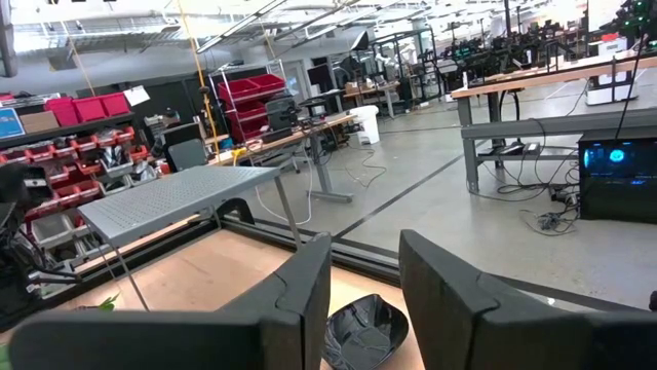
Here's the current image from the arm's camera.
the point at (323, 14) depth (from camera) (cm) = 475.2
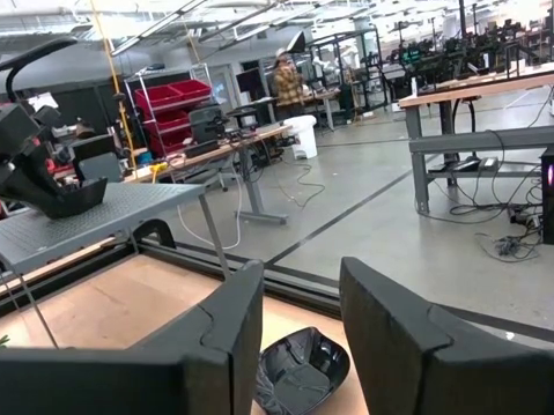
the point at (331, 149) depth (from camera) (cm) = 525.3
